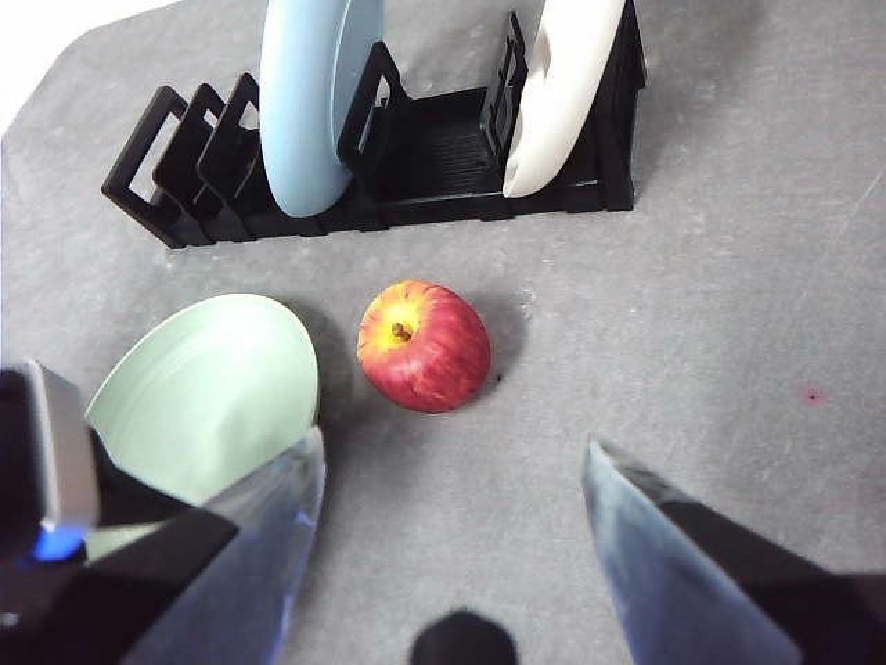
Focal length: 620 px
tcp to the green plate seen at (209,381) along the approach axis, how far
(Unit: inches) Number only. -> 11.6
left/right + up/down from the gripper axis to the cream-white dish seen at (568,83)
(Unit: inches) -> right: 2.1 / up: 2.9
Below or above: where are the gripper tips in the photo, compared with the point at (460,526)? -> above
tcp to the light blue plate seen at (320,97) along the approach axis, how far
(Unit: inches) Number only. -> 10.3
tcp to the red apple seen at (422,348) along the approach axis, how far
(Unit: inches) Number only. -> 7.0
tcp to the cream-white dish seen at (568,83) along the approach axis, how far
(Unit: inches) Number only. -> 7.5
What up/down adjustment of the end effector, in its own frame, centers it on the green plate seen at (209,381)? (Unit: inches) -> down: 5.0
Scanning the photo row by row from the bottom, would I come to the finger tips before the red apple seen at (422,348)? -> yes
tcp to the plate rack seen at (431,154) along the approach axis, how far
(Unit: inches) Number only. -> 14.7
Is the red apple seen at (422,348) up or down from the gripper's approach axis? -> down
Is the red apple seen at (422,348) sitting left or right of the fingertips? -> left
